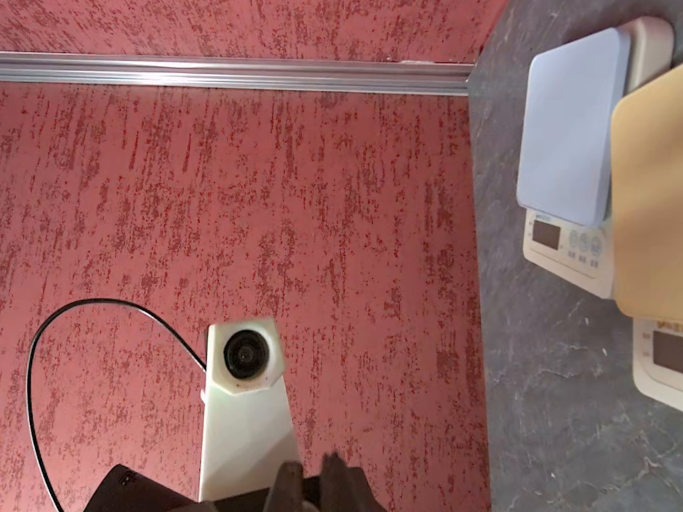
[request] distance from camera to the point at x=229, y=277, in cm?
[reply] 65.5 cm
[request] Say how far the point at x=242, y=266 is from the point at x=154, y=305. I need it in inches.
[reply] 5.4 in
